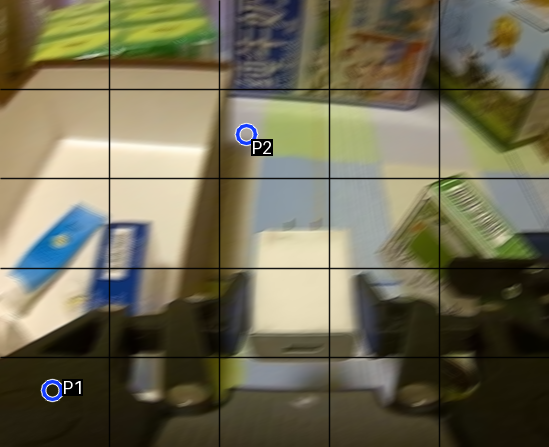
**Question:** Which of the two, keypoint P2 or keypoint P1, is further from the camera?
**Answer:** keypoint P2

